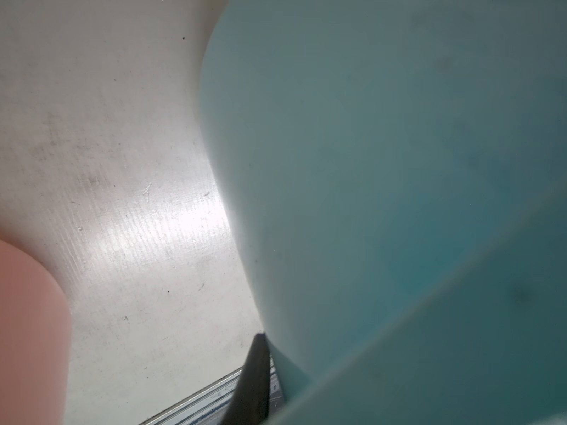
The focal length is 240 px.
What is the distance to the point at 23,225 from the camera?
0.528ft

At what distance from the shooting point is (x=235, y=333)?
12.76 inches

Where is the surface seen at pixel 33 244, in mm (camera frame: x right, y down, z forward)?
(-179, 22, 168)

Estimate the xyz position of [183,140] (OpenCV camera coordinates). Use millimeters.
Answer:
(-79, -53, 187)

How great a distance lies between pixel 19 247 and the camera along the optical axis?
0.17 meters

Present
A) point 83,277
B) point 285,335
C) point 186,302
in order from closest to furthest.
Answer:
point 285,335 < point 83,277 < point 186,302

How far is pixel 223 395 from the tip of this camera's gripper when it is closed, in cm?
37.0

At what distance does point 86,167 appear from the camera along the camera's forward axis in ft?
0.54

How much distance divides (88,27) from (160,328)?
0.25m

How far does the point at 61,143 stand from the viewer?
0.15 meters

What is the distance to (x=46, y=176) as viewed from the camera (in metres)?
0.15

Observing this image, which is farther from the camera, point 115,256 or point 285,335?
point 115,256

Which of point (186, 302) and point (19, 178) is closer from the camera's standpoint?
point (19, 178)

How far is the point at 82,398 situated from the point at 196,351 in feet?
0.38

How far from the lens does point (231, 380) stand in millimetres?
369

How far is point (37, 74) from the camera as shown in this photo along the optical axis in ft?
0.44

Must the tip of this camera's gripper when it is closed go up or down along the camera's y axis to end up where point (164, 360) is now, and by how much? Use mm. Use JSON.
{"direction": "down", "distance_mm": 115}

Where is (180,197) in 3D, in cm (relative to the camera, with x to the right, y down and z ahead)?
(-9.0, -1.2, 20.6)

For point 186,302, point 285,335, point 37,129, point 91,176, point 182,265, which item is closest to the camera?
point 285,335

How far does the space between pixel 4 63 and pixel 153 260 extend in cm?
15.3

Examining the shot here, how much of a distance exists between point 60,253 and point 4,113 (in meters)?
0.10

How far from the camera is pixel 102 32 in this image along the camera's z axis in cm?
13.9

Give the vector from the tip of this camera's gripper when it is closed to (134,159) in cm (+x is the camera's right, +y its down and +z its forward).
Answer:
(-11.1, -8.7, 8.1)

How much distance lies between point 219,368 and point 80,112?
1.092 feet

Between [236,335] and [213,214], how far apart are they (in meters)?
0.19

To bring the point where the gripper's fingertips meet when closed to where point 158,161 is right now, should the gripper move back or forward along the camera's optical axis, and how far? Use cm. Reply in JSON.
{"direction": "forward", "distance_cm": 8.9}

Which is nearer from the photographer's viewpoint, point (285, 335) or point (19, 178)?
point (285, 335)
